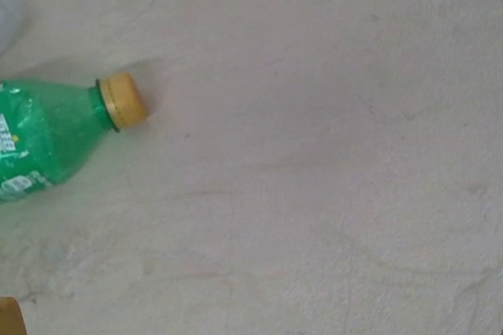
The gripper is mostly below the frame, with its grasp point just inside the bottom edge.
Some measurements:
What's the lateral misalignment of the green bottle relative to the jaws?
A: right 13cm
B: left 13cm
B
how much further does the gripper need to advance to be level with the green bottle
A: 2cm
B: 15cm
C: 4cm
D: 7cm
B
